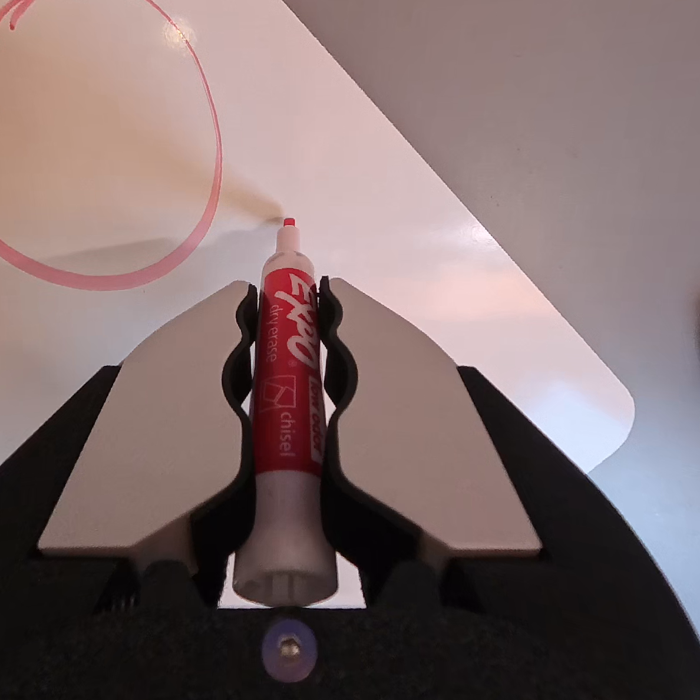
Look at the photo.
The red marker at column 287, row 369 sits 108 mm from the camera.
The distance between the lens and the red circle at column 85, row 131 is 147 mm.
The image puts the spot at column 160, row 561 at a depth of 64 mm.
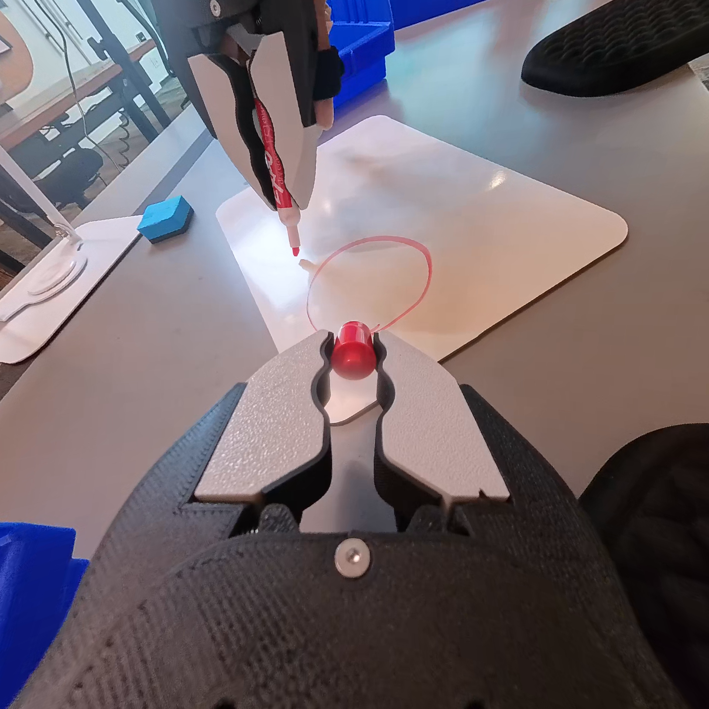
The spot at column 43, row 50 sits 3326 mm from the camera.
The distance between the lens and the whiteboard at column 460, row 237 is 218 mm.
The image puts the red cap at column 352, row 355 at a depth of 116 mm.
